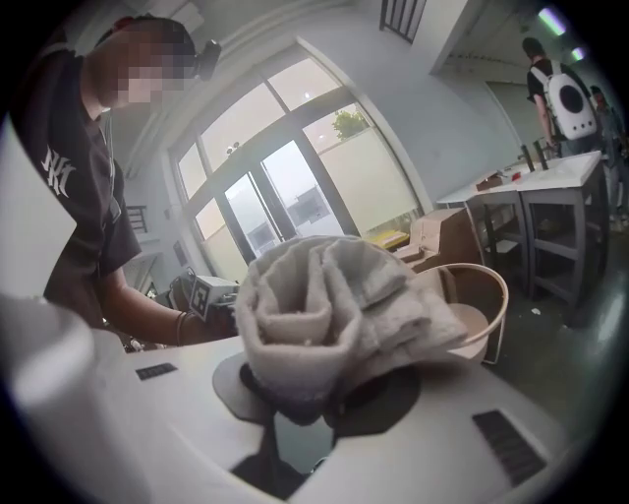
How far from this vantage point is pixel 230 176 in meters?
2.052

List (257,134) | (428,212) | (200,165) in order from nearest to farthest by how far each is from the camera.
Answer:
(428,212)
(257,134)
(200,165)

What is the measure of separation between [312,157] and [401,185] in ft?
4.144

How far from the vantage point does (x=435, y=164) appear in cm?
129.9

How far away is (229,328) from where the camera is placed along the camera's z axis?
0.206 m

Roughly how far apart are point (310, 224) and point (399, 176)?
1.387m

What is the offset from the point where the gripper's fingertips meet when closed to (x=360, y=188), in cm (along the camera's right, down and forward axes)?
(57.4, -90.2, 172.7)

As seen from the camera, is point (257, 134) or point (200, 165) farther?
point (200, 165)

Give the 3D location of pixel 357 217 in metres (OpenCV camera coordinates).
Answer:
(0.533, -0.477, 1.916)

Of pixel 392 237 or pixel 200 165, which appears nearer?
pixel 392 237

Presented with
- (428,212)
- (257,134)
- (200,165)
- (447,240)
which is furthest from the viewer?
(200,165)

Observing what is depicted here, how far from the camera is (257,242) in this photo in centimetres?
224.6

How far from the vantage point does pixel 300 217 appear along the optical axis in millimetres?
2044

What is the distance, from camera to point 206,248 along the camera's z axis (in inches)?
98.86

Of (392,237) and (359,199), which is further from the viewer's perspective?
(359,199)

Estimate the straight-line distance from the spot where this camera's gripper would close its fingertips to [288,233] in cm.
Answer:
206.4

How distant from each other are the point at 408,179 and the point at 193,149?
154.50 inches

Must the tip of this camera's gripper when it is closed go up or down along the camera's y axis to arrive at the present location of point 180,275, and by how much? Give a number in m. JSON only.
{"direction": "down", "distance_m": 0.341}

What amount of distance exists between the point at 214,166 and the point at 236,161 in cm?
56.5

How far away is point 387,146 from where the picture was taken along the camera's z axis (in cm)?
159.2

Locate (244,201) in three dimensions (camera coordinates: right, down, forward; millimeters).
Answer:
(-1152, -812, 2137)

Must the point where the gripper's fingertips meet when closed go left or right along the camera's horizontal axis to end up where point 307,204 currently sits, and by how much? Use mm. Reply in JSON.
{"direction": "left", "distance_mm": 133}

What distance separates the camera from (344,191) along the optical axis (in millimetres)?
1876

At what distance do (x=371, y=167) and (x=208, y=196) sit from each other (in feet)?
8.851

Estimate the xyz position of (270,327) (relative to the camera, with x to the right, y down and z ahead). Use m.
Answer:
(-0.023, 0.037, 0.068)

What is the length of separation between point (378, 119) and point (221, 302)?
229.7 centimetres

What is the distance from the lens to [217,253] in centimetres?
247.2
